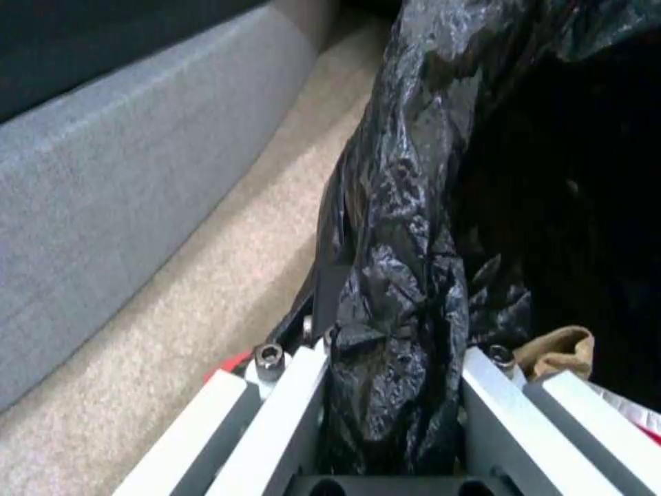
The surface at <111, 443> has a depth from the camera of 32 centimetres.
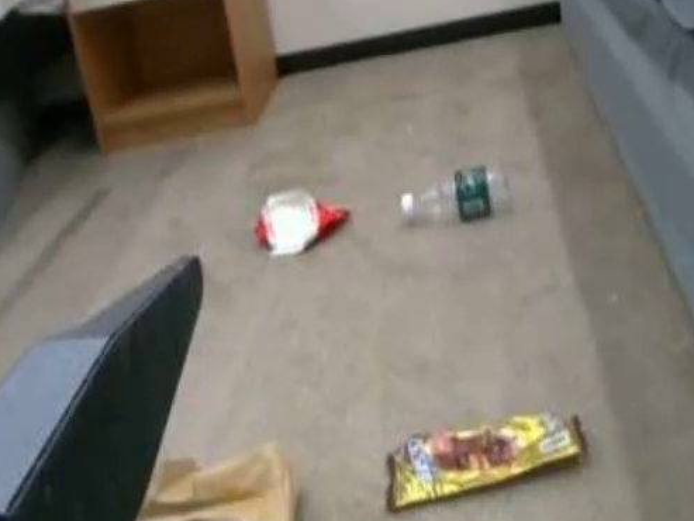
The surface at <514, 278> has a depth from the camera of 99 centimetres.
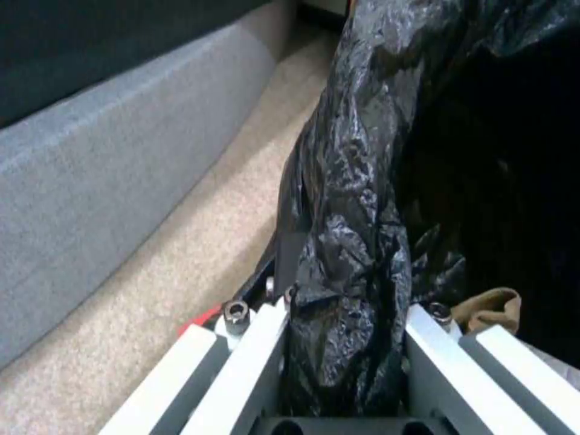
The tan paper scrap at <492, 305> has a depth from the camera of 19 centimetres.
